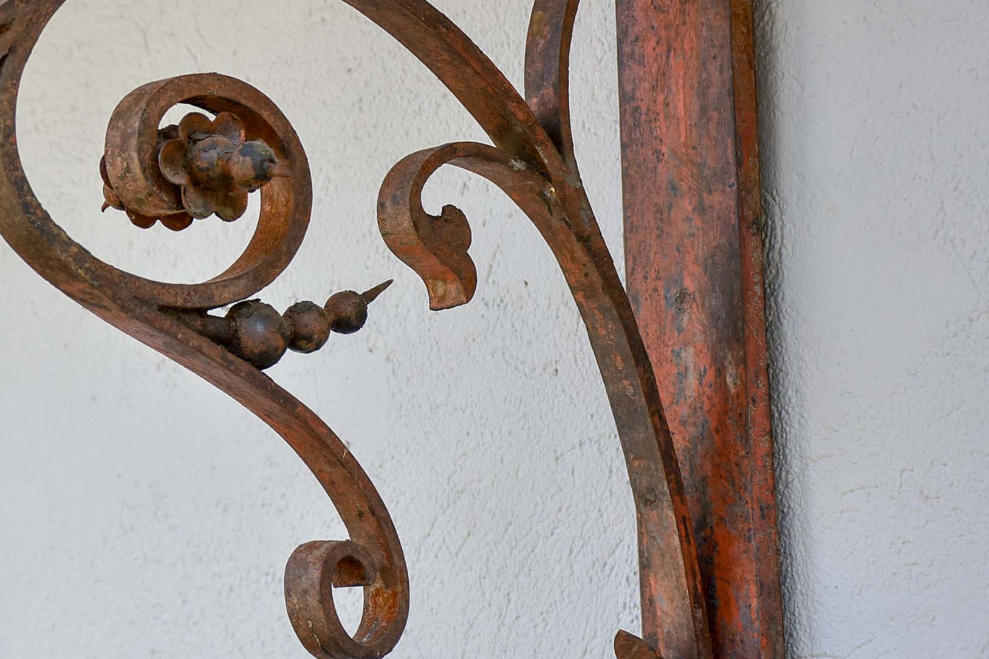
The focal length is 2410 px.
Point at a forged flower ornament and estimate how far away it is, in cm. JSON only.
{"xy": [199, 174], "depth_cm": 128.5}
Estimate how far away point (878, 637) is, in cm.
148.0
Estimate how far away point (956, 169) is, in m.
1.456
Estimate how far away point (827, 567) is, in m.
1.502
